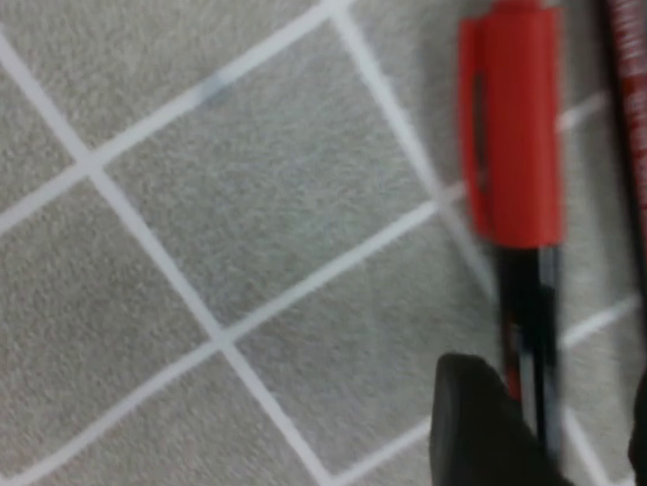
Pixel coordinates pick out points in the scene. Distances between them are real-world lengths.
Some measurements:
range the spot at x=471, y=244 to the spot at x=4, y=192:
0.08 meters.
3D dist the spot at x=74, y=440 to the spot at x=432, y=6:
0.10 meters.
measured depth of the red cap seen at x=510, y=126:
0.12 meters.
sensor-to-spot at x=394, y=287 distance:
0.13 meters.
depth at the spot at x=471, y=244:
0.13 meters.
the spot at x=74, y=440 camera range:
0.13 meters.
